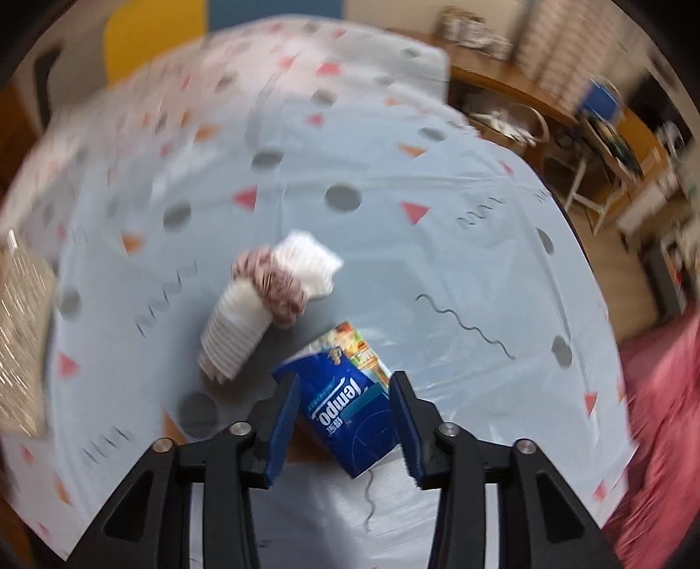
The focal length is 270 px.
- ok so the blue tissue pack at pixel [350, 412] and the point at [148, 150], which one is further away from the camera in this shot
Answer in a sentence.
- The point at [148, 150] is farther.
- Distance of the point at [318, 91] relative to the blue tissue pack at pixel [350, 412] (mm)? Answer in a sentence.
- It comes to 369mm.
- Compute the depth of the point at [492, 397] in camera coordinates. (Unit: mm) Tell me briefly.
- Somewhere near 165mm.
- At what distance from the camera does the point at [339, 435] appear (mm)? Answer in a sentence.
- The camera is 129mm from the point at [339, 435].
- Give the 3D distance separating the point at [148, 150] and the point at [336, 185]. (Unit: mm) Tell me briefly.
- 274mm
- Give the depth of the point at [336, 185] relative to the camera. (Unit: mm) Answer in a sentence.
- I'd estimate 225mm.
